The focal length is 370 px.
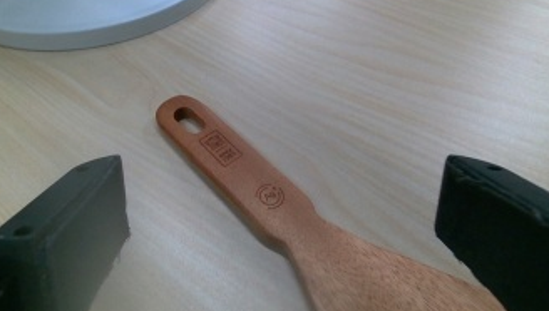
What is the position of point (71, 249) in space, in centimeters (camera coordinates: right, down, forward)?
(-3.8, 1.8, 6.5)

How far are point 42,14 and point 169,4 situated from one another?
8.2 centimetres

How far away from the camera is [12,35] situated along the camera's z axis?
20.8cm

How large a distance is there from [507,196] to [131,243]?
0.412 ft

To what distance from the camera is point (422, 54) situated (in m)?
0.23

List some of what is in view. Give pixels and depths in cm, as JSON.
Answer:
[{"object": "wooden spatula", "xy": [287, 218], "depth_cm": 14.4}]

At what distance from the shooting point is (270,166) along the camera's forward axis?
159 mm

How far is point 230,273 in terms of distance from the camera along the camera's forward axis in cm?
13.7

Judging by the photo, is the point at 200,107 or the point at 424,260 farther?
the point at 200,107

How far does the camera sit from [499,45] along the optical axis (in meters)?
0.24

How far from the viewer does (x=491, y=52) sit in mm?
232

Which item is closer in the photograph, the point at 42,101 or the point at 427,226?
the point at 427,226

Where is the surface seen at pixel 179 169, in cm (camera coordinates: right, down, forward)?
(-4.4, 0.7, 16.5)

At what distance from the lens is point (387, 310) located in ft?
0.42

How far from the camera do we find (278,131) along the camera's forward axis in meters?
0.18

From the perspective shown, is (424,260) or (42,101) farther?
(42,101)

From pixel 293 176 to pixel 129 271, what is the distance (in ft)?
0.26
